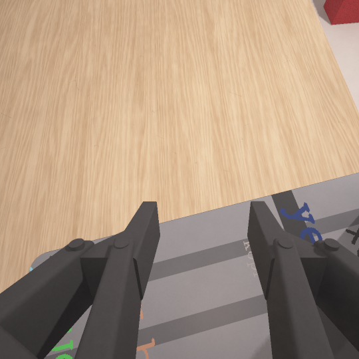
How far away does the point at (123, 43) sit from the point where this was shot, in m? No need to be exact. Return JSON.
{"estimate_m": 0.29}
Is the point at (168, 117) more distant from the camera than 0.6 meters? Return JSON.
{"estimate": false}
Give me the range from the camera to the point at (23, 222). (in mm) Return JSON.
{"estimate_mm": 219}
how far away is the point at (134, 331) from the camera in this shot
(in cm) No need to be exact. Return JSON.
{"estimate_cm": 7}
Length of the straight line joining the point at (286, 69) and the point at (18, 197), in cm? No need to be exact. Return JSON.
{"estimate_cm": 31}
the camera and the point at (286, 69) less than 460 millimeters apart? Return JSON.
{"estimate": true}
